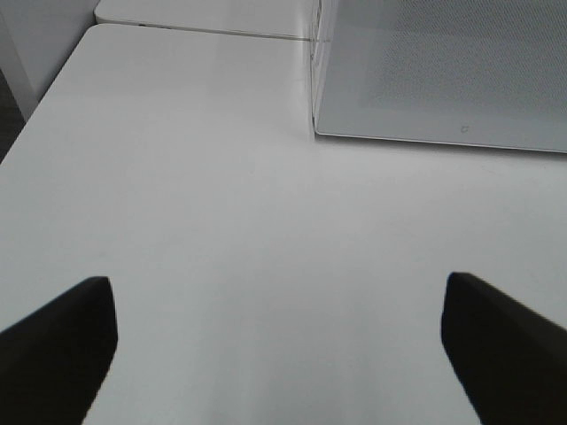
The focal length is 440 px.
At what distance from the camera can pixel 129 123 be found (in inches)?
21.15

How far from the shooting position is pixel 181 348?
35.7 cm

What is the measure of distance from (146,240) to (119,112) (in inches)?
8.05

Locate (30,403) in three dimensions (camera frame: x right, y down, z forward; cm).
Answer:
(-4.7, 3.9, 8.1)

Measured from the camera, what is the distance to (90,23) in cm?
69.4

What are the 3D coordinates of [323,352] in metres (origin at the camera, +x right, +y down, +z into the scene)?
(0.035, 0.132, 0.363)

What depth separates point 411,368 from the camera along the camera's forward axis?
36.0 cm

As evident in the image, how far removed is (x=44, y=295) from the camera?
0.38 meters

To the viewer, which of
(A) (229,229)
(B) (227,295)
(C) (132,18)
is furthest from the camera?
(C) (132,18)

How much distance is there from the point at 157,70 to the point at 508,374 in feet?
1.98

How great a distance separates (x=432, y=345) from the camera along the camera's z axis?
1.225 ft

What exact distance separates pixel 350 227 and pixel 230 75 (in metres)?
0.30

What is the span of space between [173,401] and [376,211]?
0.27 metres

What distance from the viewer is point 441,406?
34.1cm

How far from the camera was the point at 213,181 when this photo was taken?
0.48 m

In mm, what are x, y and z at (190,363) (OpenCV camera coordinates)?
(-73, 136, 350)

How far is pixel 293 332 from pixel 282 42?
1.562ft

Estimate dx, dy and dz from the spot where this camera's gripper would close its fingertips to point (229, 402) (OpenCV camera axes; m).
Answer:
(-0.040, 0.126, 0.212)

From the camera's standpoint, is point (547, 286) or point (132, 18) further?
point (132, 18)

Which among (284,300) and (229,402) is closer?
(229,402)

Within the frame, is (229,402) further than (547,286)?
No

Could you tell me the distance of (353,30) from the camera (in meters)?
0.41

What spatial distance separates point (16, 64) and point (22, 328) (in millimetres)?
543

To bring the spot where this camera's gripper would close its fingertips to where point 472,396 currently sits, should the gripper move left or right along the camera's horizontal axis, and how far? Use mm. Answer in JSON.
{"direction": "right", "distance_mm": 47}

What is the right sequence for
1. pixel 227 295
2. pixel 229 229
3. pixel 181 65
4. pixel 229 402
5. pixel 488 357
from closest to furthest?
pixel 488 357 < pixel 229 402 < pixel 227 295 < pixel 229 229 < pixel 181 65

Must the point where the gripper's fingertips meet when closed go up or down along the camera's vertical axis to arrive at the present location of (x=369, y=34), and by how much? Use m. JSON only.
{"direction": "up", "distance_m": 0.184}

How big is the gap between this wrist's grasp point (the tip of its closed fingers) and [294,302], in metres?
0.28
